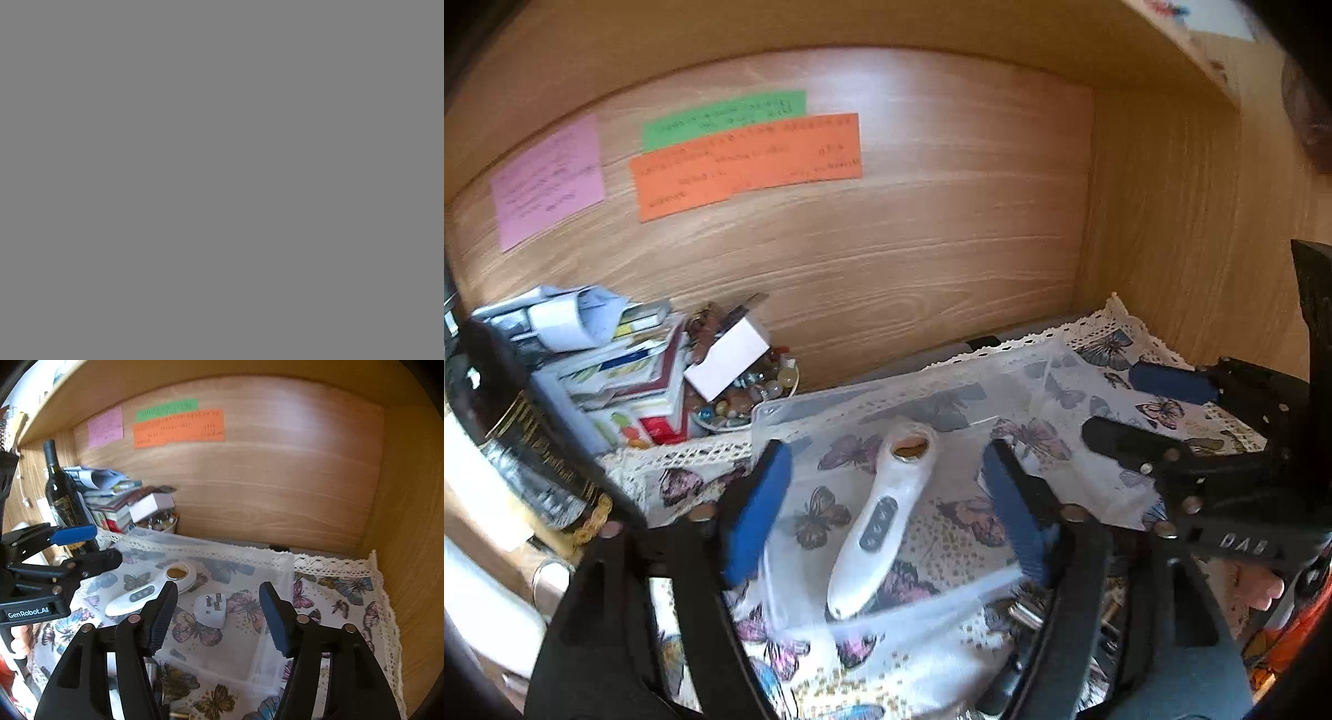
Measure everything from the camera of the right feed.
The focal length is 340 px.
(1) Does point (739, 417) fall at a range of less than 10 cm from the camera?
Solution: no
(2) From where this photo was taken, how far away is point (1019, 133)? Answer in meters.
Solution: 0.295 m.
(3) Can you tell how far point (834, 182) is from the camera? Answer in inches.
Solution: Maybe 10.7 in.
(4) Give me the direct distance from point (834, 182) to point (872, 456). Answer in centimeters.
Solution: About 23.9 cm.
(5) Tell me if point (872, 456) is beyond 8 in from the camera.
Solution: yes
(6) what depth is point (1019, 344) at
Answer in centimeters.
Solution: The camera is 36.2 cm from point (1019, 344).
